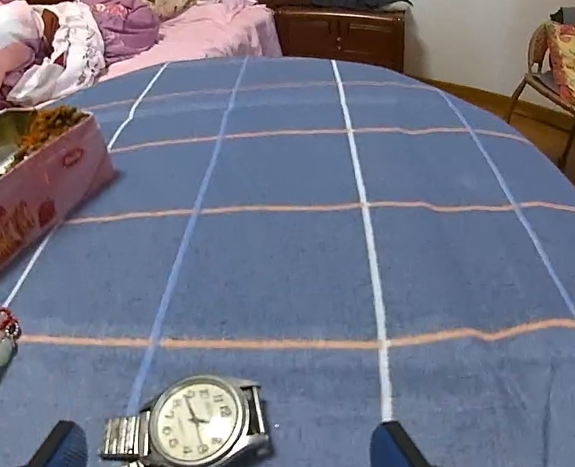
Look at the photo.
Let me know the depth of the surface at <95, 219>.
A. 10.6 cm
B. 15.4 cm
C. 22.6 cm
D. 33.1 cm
C

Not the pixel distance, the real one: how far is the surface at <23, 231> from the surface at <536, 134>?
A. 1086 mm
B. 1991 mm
B

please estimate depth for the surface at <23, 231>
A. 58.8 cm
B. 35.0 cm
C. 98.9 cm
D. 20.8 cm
D

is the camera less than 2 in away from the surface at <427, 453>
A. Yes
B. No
B

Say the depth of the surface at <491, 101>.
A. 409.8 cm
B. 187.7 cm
B

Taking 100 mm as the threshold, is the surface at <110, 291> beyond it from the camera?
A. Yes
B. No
A

